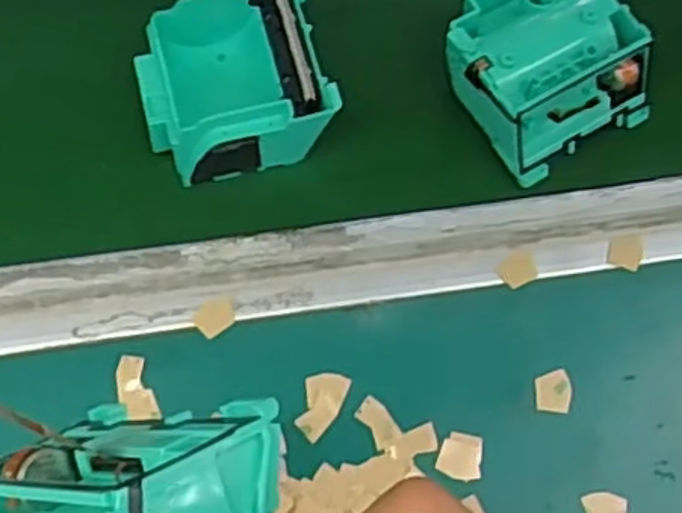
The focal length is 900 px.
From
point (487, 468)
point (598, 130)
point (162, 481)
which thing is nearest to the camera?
point (162, 481)

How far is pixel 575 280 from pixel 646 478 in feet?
0.28

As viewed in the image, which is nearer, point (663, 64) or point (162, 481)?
point (162, 481)

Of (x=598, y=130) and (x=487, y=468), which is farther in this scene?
(x=598, y=130)

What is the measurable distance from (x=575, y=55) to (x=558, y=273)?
93 millimetres

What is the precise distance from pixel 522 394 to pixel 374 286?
75 mm

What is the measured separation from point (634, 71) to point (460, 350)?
0.470ft

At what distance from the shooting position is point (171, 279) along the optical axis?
37.6cm

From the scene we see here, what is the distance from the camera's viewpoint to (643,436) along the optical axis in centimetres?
35.8

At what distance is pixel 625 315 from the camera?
37.6 cm

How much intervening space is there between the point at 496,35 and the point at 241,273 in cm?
15.2

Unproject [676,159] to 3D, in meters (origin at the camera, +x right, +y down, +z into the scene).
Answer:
(0.151, -0.043, 0.401)

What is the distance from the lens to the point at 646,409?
14.20 inches

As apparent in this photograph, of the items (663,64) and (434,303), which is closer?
(434,303)

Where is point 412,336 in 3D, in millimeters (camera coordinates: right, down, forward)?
(29, 33, 370)

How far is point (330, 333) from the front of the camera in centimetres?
37.0

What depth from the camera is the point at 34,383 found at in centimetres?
36.3

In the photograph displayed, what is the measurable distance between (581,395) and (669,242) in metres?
0.08

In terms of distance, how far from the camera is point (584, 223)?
1.277 feet

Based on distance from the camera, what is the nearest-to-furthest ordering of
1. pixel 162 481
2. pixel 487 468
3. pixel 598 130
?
pixel 162 481 → pixel 487 468 → pixel 598 130

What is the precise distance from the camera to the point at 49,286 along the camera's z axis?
37.5 centimetres

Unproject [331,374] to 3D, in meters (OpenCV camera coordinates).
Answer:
(-0.004, 0.048, 0.363)

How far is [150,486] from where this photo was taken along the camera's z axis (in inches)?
6.44
